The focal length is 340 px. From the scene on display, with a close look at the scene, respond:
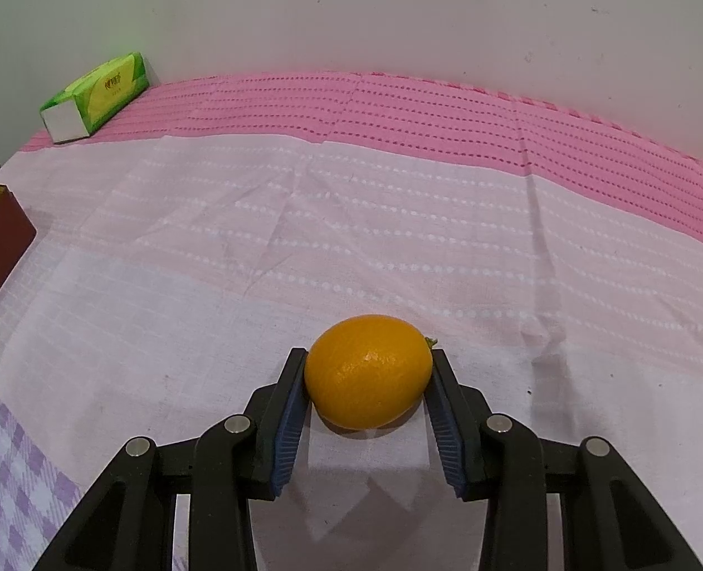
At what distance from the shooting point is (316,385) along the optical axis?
100 mm

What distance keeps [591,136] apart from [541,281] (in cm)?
20.6

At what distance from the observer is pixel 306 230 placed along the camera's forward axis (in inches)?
6.81

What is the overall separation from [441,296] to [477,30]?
0.273 metres

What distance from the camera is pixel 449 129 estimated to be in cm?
23.7

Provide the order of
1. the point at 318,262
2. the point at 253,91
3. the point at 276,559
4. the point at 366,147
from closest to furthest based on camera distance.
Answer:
the point at 276,559, the point at 318,262, the point at 366,147, the point at 253,91

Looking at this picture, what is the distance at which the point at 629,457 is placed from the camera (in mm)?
92

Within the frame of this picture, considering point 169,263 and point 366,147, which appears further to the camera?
point 366,147

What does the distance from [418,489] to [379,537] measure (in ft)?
0.070

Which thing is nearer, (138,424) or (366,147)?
(138,424)

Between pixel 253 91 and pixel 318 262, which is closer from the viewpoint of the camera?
pixel 318 262

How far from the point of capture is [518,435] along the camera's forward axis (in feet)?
0.228

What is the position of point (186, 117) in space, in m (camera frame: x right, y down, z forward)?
(-0.162, -0.160, 0.276)

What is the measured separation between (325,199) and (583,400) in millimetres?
164

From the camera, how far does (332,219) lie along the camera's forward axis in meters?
0.177

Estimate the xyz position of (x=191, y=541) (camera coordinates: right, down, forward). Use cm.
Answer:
(-2.9, 4.5, 4.3)

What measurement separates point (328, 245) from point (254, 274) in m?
0.039

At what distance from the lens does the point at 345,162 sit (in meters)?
0.209

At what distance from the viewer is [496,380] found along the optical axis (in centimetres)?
12.1

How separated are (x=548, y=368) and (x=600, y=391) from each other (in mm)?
28

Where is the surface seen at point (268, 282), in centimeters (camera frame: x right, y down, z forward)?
(-3.8, -0.1, 15.4)

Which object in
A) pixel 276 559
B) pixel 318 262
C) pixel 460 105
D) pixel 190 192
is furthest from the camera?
pixel 460 105

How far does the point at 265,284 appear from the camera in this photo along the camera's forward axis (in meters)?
0.153
